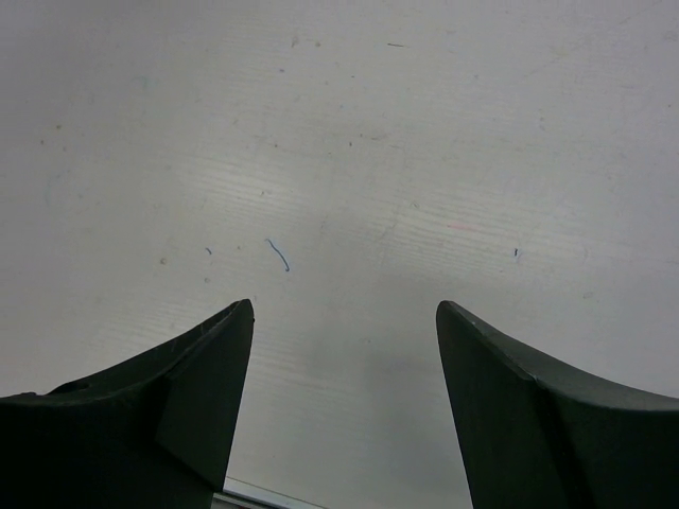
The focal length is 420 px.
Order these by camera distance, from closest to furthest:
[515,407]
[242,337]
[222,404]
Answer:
[515,407] → [222,404] → [242,337]

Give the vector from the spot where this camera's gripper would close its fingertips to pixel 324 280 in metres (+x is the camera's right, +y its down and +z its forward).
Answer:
(-0.012, -0.007, 0.094)

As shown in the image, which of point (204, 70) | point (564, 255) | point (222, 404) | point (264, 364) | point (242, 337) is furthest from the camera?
point (204, 70)

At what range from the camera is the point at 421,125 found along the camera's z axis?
0.242 m

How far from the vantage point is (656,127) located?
0.222m

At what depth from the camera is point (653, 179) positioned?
22.0cm

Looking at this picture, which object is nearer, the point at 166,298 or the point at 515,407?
the point at 515,407

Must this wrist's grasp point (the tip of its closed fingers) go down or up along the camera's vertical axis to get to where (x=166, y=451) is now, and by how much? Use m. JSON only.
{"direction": "down", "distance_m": 0.019}

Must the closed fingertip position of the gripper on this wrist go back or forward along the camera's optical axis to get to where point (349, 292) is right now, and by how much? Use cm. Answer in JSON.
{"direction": "forward", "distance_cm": 9.1}

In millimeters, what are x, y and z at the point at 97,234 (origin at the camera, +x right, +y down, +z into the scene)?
(-163, -17, 268)

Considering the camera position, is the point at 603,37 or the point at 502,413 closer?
the point at 502,413

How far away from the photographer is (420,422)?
22.9cm

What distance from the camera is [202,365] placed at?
0.098 metres

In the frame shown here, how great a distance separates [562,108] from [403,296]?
0.137 meters

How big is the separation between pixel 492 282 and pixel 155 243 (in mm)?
205

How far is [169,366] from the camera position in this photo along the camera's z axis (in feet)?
0.286

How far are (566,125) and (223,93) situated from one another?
0.205 metres

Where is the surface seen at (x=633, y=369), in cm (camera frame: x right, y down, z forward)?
(14.9, 5.6, 21.4)

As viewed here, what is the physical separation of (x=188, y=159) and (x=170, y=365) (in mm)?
205

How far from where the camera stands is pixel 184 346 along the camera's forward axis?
10.0 centimetres

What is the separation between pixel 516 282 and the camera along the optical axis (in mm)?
227

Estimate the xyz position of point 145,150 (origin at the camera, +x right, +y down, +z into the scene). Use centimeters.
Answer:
(-13.1, -7.2, 26.8)

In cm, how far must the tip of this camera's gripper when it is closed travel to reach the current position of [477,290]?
10.9

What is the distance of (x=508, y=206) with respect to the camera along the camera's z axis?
23.1 cm

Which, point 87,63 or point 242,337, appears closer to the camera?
point 242,337

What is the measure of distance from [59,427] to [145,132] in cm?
26.1

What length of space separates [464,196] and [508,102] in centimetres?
6.0
